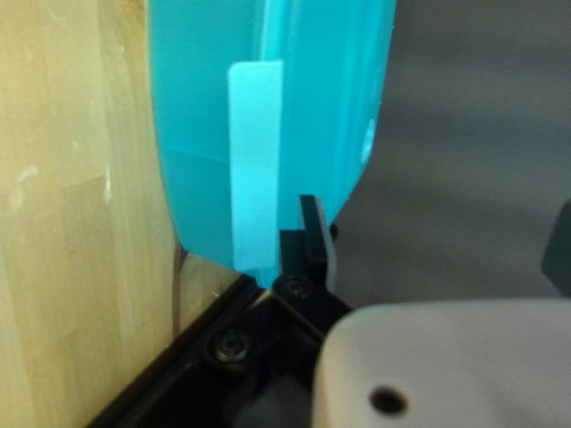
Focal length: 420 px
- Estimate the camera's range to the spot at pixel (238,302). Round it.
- That's 35cm.
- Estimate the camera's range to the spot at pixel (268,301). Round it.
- That's 11cm.
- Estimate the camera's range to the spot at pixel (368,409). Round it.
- That's 6cm.
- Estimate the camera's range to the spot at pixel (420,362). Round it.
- That's 7cm.
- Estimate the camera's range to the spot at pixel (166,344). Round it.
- That's 29cm.
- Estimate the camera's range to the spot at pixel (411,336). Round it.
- That's 7cm.
